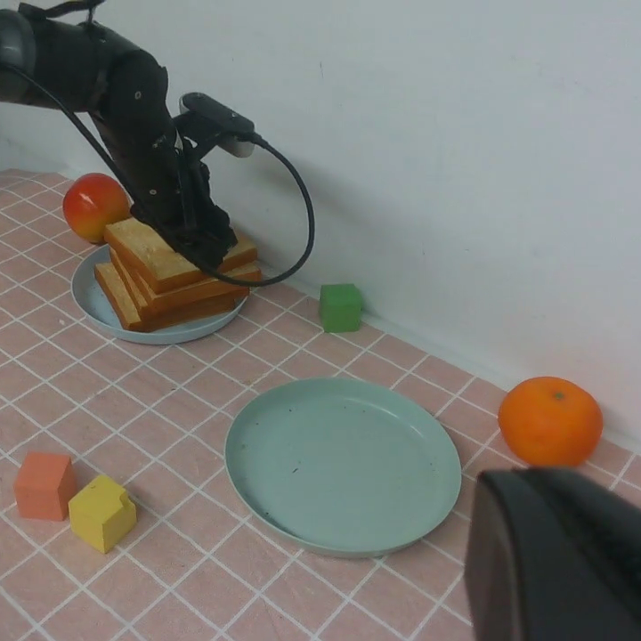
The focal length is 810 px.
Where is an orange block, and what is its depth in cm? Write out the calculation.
Location: (44, 479)
Endpoints: (43, 519), (49, 453)
Span in pixels = √((49 − 43)² + (519 − 453)²) = 66 px
Real span ≈ 5.1 cm
Distance = focal length × real span ÷ span in pixels = 810 × 5.1 ÷ 66 = 62.6 cm
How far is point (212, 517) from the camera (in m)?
0.627
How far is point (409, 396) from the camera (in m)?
0.734
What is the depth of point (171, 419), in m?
0.713
